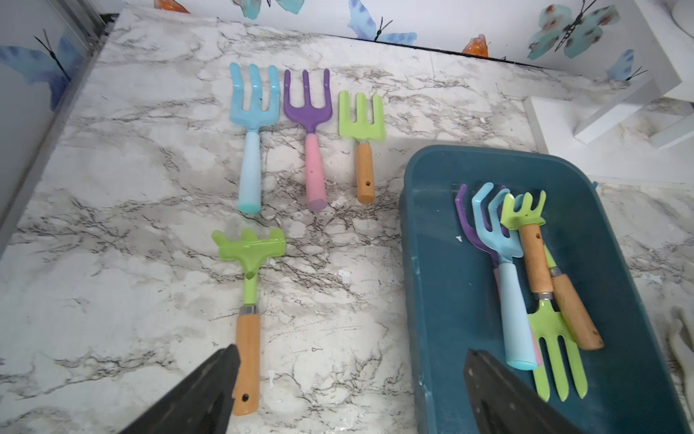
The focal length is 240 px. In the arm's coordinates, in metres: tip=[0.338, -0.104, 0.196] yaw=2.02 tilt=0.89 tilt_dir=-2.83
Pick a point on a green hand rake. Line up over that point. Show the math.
Green hand rake: at (249, 301)
Spot straight below the gripper: (322, 343)
Offset right in the picture ~ -0.078 m
Offset up in the picture ~ 0.039 m
Picture right, in the arm's axes = (cos(yaw), sin(yaw)) = (cos(2.02), sin(2.02)) = (-0.434, 0.901)
Picture up, in the arm's axes = (-sin(yaw), cos(yaw)) = (-0.901, -0.434)
Move = offset right * picture right + offset up * picture up = -0.078 * (-0.434, 0.901) + 0.039 * (-0.901, -0.434) = (-0.001, -0.087) m
New position = tip + move = (0.338, -0.104) + (-0.001, -0.087) = (0.337, -0.191) m
Length of the move = sqrt((-0.001)**2 + (-0.087)**2) = 0.087 m
Already lined up (within 0.02 m)? 0.087 >= 0.02, so no
